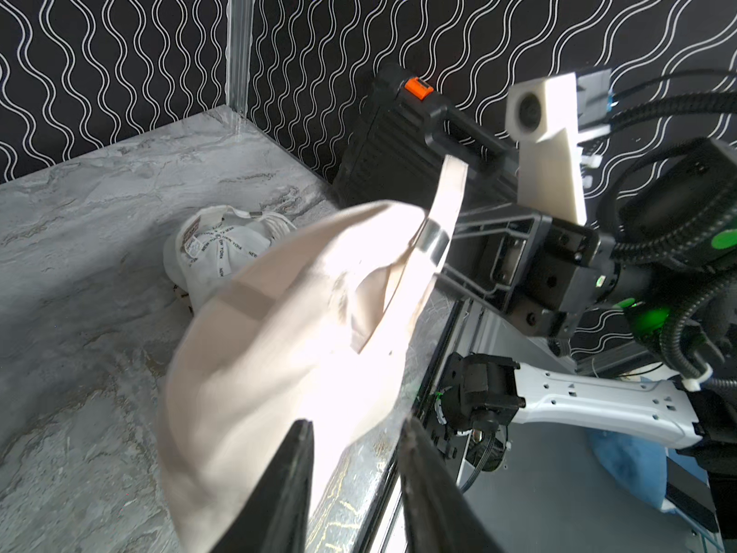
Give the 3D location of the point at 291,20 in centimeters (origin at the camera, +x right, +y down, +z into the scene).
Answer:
(-15.4, -48.2, 59.4)

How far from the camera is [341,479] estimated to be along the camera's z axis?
42.2cm

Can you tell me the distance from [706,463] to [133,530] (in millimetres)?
625

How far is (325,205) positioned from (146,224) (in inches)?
13.19

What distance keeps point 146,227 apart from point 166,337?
0.189 meters

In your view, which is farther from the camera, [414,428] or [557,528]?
[557,528]

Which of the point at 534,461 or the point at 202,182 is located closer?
the point at 534,461

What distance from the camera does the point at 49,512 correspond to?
0.308 m

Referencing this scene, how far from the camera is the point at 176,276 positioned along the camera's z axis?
1.437 ft

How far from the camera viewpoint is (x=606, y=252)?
7.23 inches

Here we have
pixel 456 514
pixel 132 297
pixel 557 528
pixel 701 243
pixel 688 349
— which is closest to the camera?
pixel 456 514

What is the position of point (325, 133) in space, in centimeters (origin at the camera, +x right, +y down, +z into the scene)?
(-10.2, -31.5, 70.8)

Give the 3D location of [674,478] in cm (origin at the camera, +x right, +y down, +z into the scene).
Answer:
(50.3, 31.0, 54.4)

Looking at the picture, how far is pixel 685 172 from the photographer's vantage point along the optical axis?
0.617 ft

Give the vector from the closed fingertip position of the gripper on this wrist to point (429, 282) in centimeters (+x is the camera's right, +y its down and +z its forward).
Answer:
(3.6, -4.4, 7.0)

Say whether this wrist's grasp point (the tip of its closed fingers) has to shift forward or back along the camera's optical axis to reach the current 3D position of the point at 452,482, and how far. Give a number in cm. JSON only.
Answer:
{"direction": "back", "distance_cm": 2.6}

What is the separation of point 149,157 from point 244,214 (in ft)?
0.804

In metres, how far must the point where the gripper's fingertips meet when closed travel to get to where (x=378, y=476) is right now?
0.405

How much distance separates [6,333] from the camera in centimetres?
35.9

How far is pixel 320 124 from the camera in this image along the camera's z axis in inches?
27.50

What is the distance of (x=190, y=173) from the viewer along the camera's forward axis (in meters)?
0.582

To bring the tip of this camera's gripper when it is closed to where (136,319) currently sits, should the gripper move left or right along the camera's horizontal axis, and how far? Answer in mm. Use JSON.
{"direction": "left", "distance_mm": 319}

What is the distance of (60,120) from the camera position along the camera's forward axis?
1.568ft

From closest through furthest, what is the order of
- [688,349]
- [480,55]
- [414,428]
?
[414,428]
[688,349]
[480,55]

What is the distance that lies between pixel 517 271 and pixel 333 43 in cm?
59.0

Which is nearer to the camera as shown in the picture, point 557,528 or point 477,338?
point 557,528

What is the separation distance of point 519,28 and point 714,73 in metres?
0.228
